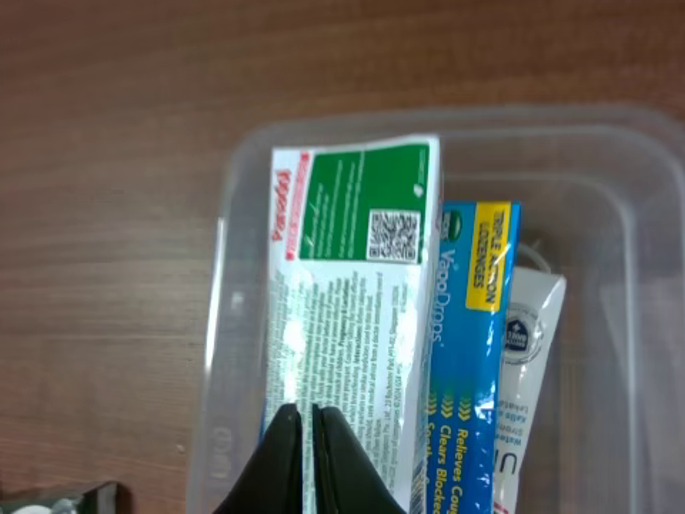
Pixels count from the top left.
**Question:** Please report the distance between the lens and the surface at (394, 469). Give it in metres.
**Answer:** 0.121 metres.

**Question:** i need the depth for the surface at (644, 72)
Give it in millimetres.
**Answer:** 222 millimetres.

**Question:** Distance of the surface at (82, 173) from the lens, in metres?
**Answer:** 0.295 metres.

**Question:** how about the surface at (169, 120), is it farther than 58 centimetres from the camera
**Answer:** No.

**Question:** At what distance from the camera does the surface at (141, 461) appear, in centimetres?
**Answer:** 25.1 centimetres.

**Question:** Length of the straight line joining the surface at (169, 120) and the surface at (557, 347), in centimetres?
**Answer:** 25.1 centimetres.

